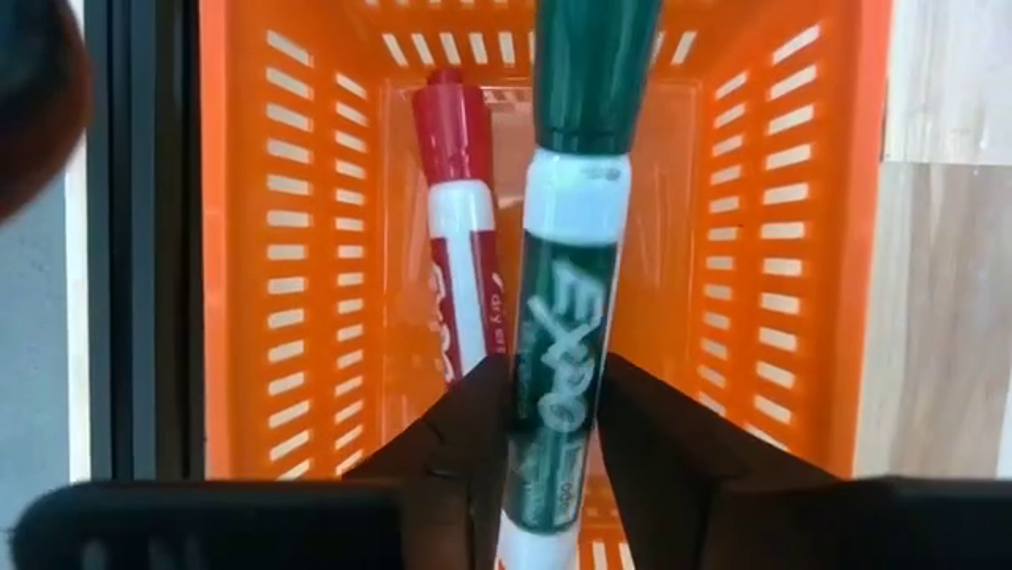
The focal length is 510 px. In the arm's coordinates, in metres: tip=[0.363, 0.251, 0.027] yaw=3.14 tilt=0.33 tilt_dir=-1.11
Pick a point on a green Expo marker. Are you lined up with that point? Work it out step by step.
Green Expo marker: at (595, 32)
Spot straight below the gripper: (556, 379)
Offset right in the picture ≈ 0.007 m
Offset up in the picture ≈ 0.056 m
Picture right, in the arm's axes = (cos(yaw), sin(yaw)) = (cos(3.14), sin(3.14)) = (-1.000, 0.002)
Picture up, in the arm's axes = (-sin(yaw), cos(yaw)) = (-0.002, -1.000)
Move = offset right × picture right + offset up × picture up = 0.007 × (-1.000, 0.002) + 0.056 × (-0.002, -1.000) = (-0.007, -0.056) m
New position = tip + move = (0.363, 0.251) + (-0.007, -0.056) = (0.356, 0.195) m
Length of the move = √((-0.007)² + (-0.056)²) = 0.056 m
Lined up (within 0.02 m)? 0.056 ≥ 0.02, so no
